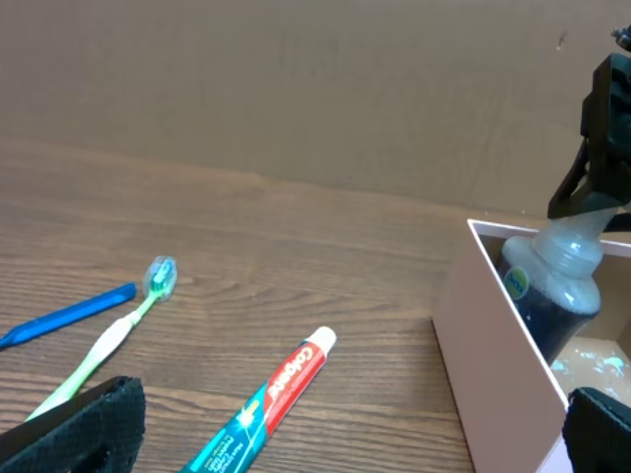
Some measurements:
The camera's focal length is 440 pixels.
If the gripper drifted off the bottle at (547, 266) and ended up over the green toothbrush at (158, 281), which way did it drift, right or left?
left
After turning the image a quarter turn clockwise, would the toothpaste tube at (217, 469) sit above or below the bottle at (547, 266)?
above
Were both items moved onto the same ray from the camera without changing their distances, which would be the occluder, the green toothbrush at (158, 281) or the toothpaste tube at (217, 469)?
the toothpaste tube
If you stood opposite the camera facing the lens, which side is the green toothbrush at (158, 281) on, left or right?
right
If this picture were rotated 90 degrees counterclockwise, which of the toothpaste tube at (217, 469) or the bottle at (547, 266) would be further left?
the bottle
